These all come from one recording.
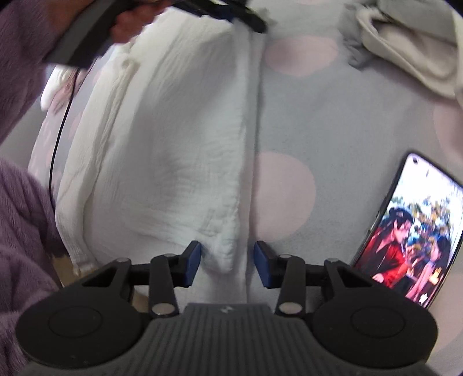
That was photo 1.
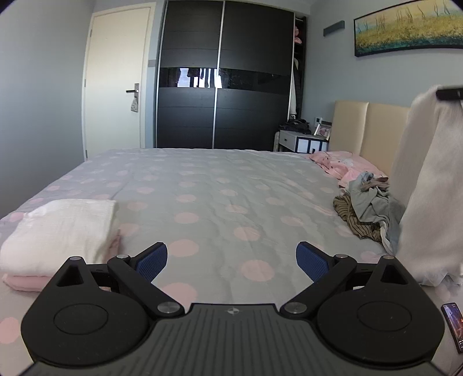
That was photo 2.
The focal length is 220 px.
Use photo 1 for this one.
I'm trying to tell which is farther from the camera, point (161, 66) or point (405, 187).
Point (161, 66)

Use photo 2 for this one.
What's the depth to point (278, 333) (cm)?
4.9 cm

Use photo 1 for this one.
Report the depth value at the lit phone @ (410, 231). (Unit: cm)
9.7 cm

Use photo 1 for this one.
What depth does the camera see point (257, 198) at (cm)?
15.7 cm

